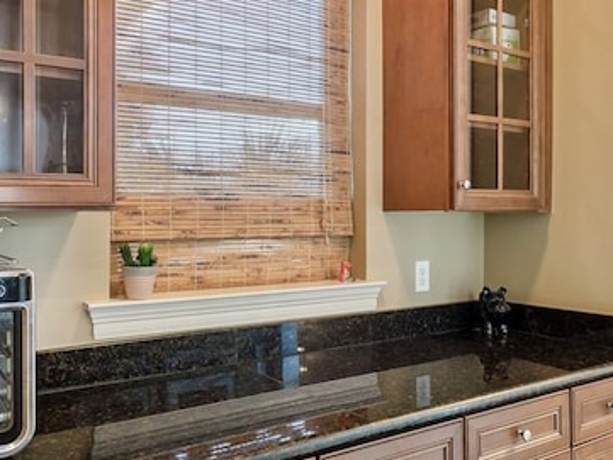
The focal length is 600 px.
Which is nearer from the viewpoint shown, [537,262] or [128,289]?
[128,289]

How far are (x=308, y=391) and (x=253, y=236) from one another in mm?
653

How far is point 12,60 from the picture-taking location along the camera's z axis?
4.09ft

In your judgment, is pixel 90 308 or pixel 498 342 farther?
pixel 498 342

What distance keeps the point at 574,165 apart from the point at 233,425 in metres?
1.61

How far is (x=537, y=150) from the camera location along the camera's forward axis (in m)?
2.26

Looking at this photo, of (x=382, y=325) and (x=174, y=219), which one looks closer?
(x=174, y=219)

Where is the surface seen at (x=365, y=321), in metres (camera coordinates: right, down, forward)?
(0.21, 0.33, 2.20)

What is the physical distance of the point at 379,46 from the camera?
2246mm

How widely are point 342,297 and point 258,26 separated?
1.00m

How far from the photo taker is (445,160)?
2025mm

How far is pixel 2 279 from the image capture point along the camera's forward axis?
3.50 feet

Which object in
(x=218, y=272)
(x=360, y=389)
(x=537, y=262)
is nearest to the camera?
(x=360, y=389)

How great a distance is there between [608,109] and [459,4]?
0.65 m

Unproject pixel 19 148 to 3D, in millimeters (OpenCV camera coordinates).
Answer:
(-612, -174, 1259)

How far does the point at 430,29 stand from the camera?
2.07 metres

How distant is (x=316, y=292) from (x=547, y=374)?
756mm

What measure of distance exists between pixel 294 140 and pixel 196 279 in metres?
0.62

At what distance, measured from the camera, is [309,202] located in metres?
2.21

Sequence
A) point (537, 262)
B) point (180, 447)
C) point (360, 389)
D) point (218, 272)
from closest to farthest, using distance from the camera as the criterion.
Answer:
1. point (180, 447)
2. point (360, 389)
3. point (218, 272)
4. point (537, 262)

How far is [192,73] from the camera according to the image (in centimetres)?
193

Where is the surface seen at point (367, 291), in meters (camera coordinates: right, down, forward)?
(0.22, 0.22, 2.21)

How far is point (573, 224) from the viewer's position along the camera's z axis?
2.26 meters
